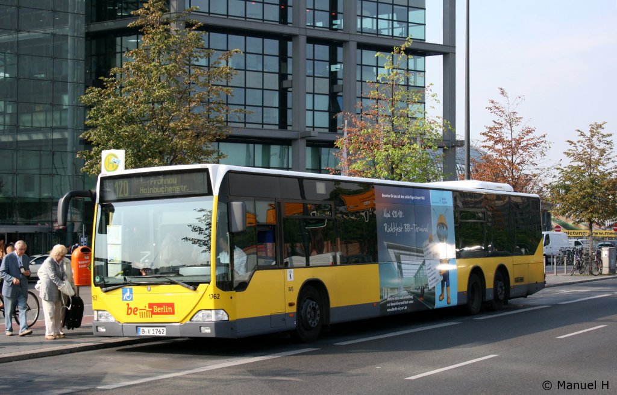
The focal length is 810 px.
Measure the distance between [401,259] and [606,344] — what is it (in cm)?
460

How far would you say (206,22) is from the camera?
154 ft

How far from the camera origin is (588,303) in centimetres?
2206

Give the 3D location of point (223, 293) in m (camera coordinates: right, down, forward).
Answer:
(-1.25, 1.41, 11.90)

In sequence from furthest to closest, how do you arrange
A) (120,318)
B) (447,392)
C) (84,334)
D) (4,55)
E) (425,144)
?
1. (4,55)
2. (425,144)
3. (84,334)
4. (120,318)
5. (447,392)

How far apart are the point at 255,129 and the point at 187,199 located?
3715 cm

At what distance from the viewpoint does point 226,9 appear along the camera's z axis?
48.3 metres

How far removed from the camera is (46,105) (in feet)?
158

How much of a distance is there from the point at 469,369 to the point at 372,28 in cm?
4484

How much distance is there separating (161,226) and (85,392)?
367 cm

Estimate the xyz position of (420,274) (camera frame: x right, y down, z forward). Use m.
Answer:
(2.37, 1.62, 17.11)

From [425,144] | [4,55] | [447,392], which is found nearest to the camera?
[447,392]

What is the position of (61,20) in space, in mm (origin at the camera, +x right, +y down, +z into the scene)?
(-14881, -10647, 49000)

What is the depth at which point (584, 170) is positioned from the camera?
41.8 meters

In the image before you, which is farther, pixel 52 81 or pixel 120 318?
pixel 52 81

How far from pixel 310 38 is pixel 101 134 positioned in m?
26.2

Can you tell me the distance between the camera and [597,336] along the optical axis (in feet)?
47.0

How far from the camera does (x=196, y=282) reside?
12016mm

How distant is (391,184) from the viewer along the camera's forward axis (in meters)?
16.7

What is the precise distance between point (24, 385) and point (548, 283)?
1038 inches

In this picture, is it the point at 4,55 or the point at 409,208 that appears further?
the point at 4,55

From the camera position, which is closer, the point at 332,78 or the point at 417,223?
the point at 417,223

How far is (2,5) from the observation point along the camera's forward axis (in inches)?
1843
